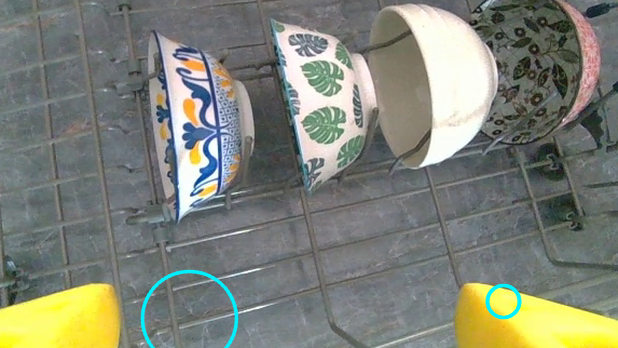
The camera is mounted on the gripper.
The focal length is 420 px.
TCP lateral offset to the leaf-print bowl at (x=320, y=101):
Right: 1.9 centimetres
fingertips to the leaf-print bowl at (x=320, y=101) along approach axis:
15.9 centimetres
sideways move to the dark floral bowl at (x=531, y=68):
Right: 20.6 centimetres
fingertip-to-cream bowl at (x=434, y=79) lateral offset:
Right: 8.6 centimetres
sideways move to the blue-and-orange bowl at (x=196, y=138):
Left: 4.9 centimetres
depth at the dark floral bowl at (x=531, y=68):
35.4 centimetres
